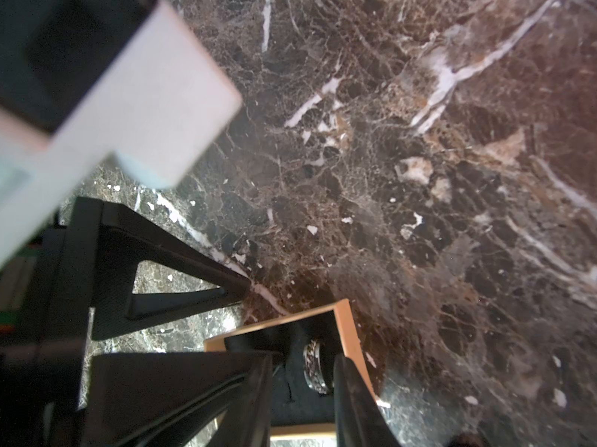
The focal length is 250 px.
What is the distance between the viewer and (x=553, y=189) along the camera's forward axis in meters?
0.101

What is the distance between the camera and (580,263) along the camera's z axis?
0.096 metres

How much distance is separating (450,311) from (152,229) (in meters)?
0.140

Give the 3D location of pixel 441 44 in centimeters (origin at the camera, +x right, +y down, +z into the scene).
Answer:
(7.0, -8.1, 12.5)

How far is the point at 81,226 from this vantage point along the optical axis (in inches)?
3.70

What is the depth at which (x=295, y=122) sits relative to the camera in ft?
0.506

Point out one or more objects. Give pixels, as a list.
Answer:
- patterned ring [317, 365]

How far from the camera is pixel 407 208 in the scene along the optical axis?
0.403 feet

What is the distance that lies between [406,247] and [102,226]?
0.132m

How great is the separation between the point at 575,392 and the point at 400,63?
15.0 cm

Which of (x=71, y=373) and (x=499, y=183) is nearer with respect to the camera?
(x=71, y=373)

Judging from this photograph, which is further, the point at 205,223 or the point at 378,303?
the point at 205,223

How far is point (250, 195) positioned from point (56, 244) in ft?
0.314

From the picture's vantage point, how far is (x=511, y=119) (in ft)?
0.360

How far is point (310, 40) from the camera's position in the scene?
0.156 meters

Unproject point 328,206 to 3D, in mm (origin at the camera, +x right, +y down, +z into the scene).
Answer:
(17, -8, 139)

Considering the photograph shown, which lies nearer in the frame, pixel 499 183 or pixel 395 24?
pixel 499 183

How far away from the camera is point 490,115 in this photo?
11.3 centimetres
